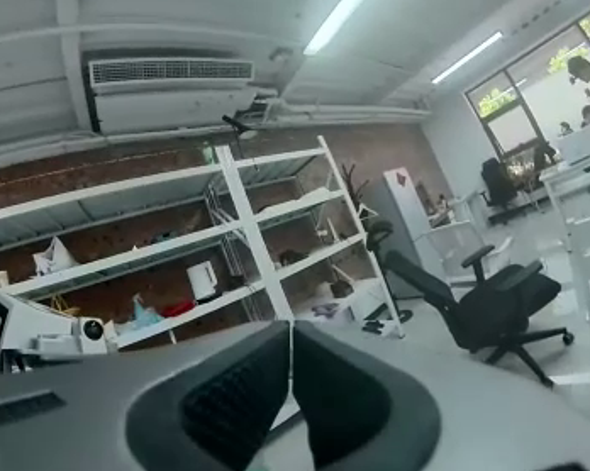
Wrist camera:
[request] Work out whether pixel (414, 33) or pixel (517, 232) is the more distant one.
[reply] pixel (517, 232)
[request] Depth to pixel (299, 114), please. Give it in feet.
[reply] approx. 9 ft
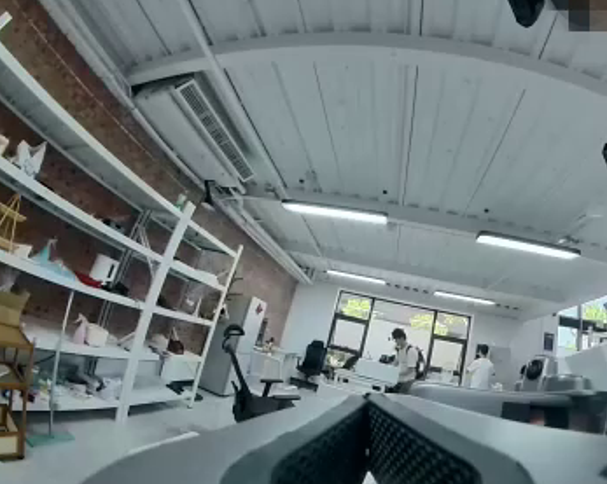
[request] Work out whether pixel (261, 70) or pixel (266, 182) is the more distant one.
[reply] pixel (266, 182)
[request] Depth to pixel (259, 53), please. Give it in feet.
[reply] approx. 5 ft
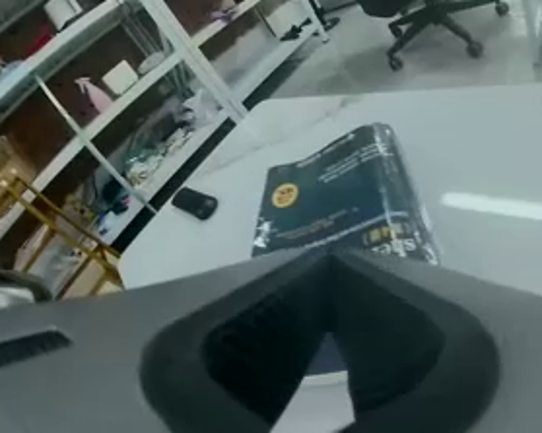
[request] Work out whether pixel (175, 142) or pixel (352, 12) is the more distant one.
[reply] pixel (352, 12)
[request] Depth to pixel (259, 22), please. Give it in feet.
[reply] approx. 7 ft
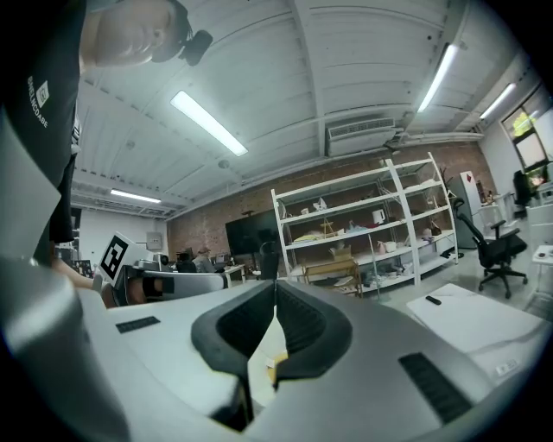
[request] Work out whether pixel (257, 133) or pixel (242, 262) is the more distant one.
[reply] pixel (242, 262)
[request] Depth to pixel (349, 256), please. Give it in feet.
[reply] approx. 5 ft
